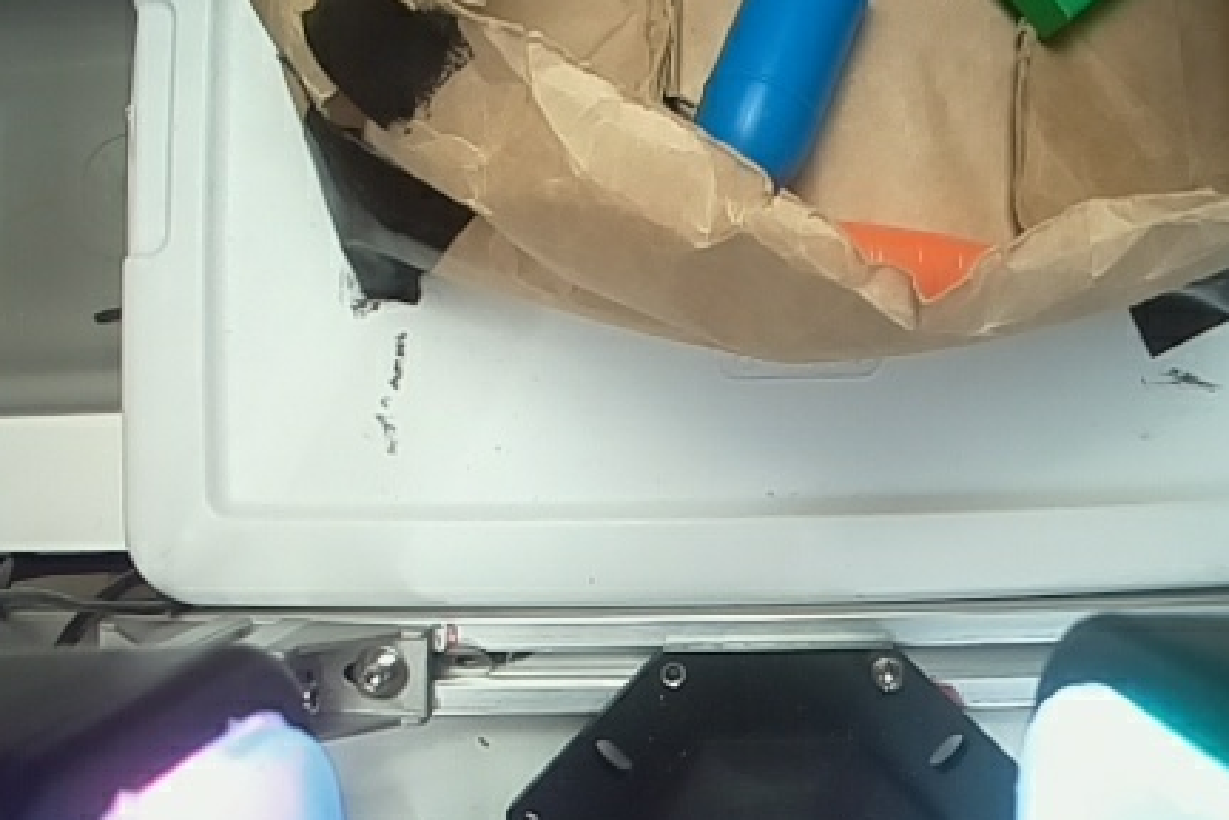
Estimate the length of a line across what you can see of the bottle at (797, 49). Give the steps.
Physical span: about 3.3 cm
Opposite edges: (732, 23), (843, 67)
Apparent span = sqrt((843 - 732)^2 + (67 - 23)^2) = 119 px
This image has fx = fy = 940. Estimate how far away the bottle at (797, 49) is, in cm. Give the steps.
Distance from the camera = focal length * physical span / apparent span = 940 * 3.3 / 119 = 26.1 cm
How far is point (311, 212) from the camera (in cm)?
28.4
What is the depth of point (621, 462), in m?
0.275
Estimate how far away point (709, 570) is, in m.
0.271
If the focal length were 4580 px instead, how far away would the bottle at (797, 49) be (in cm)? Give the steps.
Distance from the camera = focal length * physical span / apparent span = 4580 * 3.3 / 119 = 127.0 cm
